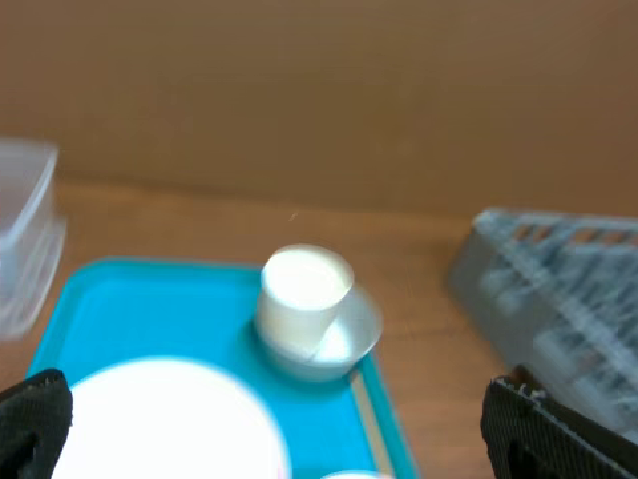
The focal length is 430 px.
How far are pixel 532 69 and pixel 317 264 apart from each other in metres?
0.478

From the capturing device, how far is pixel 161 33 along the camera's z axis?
1.688 feet

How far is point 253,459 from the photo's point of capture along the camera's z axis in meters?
0.319

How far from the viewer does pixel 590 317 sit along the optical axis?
602 mm

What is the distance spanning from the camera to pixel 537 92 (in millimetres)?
678

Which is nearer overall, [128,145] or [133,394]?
[133,394]

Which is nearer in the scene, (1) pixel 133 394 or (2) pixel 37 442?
(2) pixel 37 442

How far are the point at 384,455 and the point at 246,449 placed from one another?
0.116 metres

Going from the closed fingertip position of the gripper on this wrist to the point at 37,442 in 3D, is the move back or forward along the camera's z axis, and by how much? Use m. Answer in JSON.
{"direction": "back", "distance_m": 0.017}

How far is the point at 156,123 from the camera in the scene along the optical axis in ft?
1.893

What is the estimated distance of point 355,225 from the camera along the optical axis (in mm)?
677

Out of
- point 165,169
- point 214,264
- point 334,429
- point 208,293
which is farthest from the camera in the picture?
point 165,169

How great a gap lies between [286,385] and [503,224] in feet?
1.156

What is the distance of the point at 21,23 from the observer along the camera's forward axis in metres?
0.475

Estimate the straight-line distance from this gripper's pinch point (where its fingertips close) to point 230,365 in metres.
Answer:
0.321

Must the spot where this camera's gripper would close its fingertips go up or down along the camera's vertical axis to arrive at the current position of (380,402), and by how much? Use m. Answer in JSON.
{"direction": "down", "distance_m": 0.112}

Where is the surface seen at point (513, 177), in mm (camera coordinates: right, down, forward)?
(328, -105, 762)

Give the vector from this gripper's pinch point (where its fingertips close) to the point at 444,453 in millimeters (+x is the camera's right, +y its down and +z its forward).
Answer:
(117, 150, 285)

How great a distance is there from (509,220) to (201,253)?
1.295 feet

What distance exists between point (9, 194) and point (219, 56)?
299 millimetres

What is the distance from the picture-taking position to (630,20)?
2.112 feet

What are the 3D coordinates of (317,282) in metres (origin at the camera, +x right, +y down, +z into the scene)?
(-0.003, 0.039, 0.388)

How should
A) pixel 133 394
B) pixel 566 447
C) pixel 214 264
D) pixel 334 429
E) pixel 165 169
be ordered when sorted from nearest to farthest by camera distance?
pixel 566 447, pixel 133 394, pixel 334 429, pixel 214 264, pixel 165 169

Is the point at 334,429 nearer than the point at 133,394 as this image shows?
No

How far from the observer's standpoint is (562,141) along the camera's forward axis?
74.1 centimetres

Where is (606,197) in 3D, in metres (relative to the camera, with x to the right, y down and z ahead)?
(0.525, -0.077, 0.837)

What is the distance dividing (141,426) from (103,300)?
0.156m
